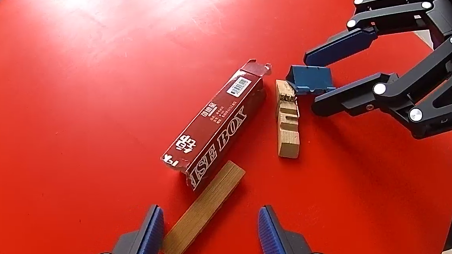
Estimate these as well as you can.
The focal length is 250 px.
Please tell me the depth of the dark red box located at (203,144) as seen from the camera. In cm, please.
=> 12.5 cm.
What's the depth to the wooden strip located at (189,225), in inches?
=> 4.6 in.
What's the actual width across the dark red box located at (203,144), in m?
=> 0.023 m.
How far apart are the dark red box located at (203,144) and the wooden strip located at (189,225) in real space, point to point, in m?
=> 0.041 m.
